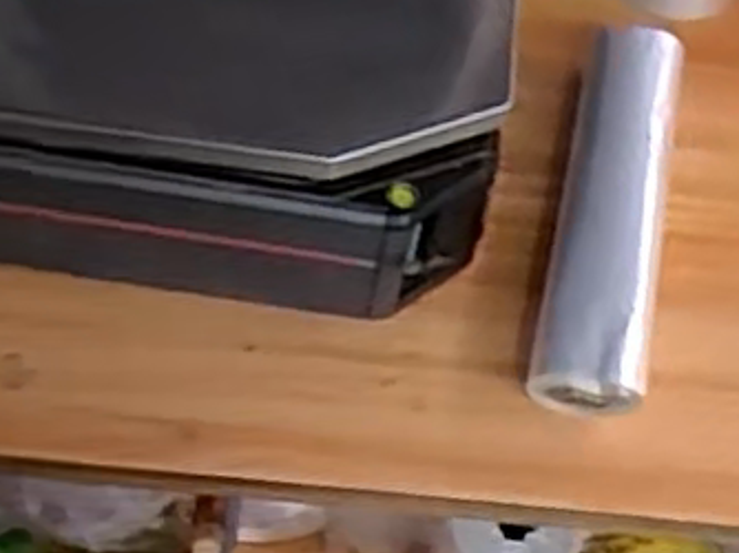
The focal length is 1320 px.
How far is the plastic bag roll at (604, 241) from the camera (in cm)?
79.3
